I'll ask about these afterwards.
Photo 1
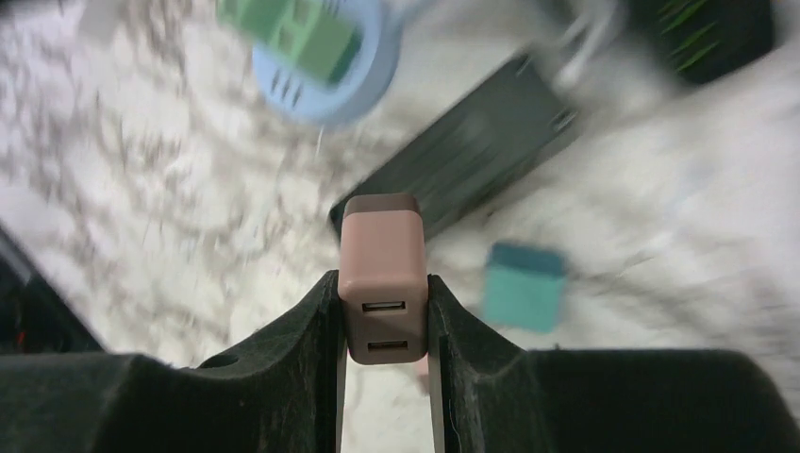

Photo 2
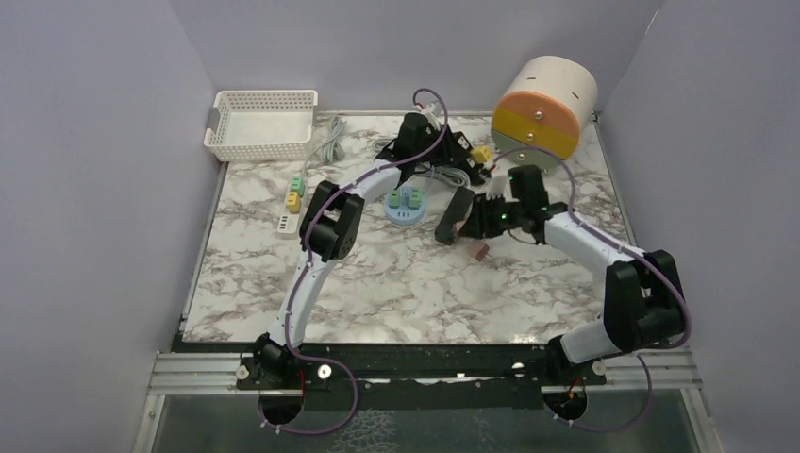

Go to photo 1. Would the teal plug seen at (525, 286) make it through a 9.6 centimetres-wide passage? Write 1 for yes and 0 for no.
1
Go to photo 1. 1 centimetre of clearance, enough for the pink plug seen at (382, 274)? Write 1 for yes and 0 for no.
0
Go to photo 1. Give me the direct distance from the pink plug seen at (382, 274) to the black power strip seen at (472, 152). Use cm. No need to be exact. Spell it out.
Thirteen centimetres
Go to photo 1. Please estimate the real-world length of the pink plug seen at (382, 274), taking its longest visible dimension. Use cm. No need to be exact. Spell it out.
Six centimetres
